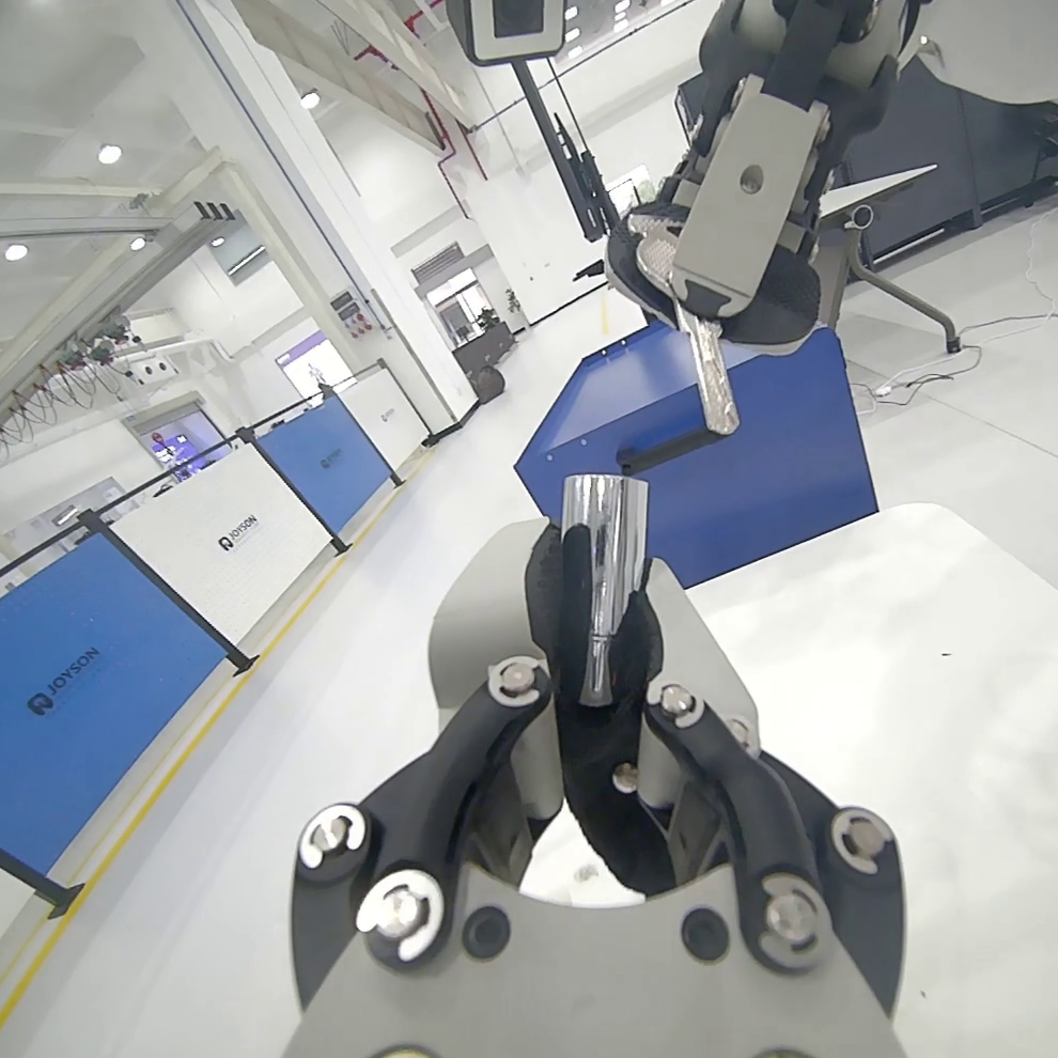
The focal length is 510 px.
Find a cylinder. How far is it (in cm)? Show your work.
Location: (602, 503)
Edges: (604, 475), (604, 704)
Span in pixels = 704 − 475 = 229 px
Physical span ≈ 5.0 cm
Depth = focal length × physical span / span in pixels = 510 × 5.0 / 229 = 11.1 cm
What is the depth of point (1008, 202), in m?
3.37
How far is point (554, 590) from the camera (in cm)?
11.0
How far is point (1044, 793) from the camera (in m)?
0.30
